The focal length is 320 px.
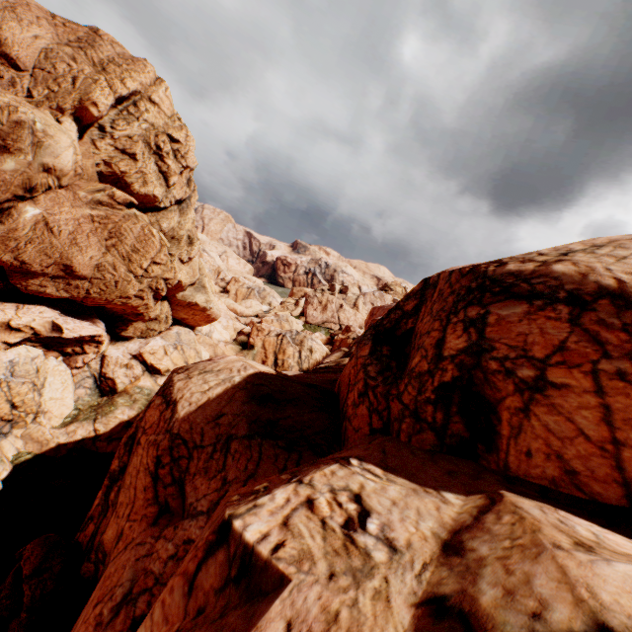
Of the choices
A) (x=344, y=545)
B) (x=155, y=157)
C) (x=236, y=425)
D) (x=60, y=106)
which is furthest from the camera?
(x=155, y=157)

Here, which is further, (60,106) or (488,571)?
(60,106)

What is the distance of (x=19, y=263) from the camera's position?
22375 mm

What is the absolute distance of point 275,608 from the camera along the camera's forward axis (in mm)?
3957

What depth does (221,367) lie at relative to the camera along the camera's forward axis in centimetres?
1689

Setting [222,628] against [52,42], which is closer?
[222,628]

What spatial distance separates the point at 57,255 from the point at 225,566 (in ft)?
88.4

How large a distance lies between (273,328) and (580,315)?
142 ft

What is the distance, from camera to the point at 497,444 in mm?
7188

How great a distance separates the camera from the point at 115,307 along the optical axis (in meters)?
31.0

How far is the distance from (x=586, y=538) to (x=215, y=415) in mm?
12059

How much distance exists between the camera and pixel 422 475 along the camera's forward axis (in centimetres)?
693

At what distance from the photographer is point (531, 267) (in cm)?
818

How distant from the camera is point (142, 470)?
13.4 metres

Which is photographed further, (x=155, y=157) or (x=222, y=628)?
(x=155, y=157)

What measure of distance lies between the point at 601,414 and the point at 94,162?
36302 mm

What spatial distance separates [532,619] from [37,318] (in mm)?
31930

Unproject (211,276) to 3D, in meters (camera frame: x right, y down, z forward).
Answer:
(-17.92, -6.71, 54.34)

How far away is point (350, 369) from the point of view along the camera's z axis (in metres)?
15.7

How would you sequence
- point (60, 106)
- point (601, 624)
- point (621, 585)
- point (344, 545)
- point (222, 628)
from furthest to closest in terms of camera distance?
1. point (60, 106)
2. point (344, 545)
3. point (222, 628)
4. point (621, 585)
5. point (601, 624)

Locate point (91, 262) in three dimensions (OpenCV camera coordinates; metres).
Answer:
(-17.90, -4.29, 25.17)

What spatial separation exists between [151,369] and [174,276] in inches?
402

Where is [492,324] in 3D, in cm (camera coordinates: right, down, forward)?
(447, 21, 802)
